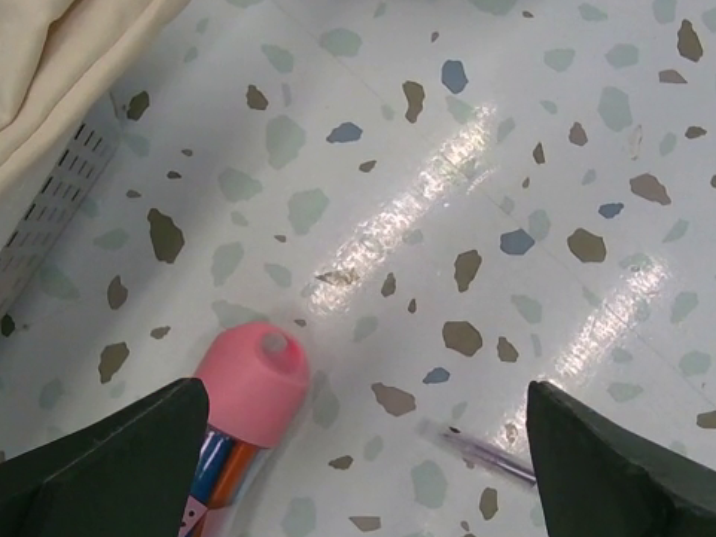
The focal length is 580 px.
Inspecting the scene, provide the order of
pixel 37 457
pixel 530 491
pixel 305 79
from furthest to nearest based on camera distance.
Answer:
pixel 305 79 → pixel 530 491 → pixel 37 457

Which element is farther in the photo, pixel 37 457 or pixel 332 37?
pixel 332 37

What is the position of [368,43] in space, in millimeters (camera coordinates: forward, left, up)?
(270, -5, 103)

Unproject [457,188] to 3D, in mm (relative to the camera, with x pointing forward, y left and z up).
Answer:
(263, -45, 36)

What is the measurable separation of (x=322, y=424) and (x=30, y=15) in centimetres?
17.9

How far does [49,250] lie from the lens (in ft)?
0.850

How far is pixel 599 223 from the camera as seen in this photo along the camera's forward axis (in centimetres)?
26.0

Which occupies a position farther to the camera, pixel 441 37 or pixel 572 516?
pixel 441 37

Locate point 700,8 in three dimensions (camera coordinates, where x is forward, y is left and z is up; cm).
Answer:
(27.0, -16.3, 12.5)

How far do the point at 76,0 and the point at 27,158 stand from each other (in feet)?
0.135

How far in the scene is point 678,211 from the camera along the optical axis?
0.260 metres

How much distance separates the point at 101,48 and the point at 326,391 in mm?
158

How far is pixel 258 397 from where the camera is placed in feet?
0.706

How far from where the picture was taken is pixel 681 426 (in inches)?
9.85

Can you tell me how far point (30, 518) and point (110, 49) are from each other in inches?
4.70

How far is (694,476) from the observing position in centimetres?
8.1

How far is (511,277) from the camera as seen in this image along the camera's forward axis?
25.8 centimetres

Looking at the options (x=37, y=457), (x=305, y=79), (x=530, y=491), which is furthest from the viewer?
(x=305, y=79)

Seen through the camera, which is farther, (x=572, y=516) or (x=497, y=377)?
(x=497, y=377)

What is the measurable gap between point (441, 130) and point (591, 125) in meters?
0.070

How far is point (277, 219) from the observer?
0.262 metres

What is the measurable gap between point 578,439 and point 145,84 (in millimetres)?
242

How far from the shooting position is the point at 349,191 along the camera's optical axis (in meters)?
0.263
